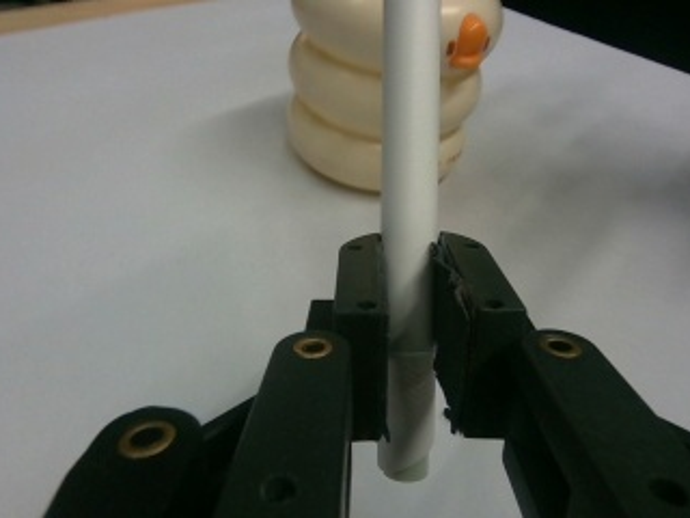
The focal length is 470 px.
Q: Which is at a greater distance from the camera, the point at (x=518, y=281) or the point at (x=376, y=428)? Answer in a sentence.
A: Between the point at (x=518, y=281) and the point at (x=376, y=428), the more distant from the lens is the point at (x=518, y=281).
Q: Which is at a greater distance from the camera, the point at (x=175, y=76) or the point at (x=7, y=402)? Answer in a sentence.
A: Between the point at (x=175, y=76) and the point at (x=7, y=402), the more distant from the lens is the point at (x=175, y=76).
Q: Which is at a greater distance from the camera, the point at (x=566, y=352) or the point at (x=688, y=214)? Answer in a sentence.
A: Between the point at (x=566, y=352) and the point at (x=688, y=214), the more distant from the lens is the point at (x=688, y=214).
Q: Say the depth of the point at (x=458, y=484). Answer in millimetres. Answer in a sentence.
A: The point at (x=458, y=484) lies at roughly 153 millimeters from the camera.
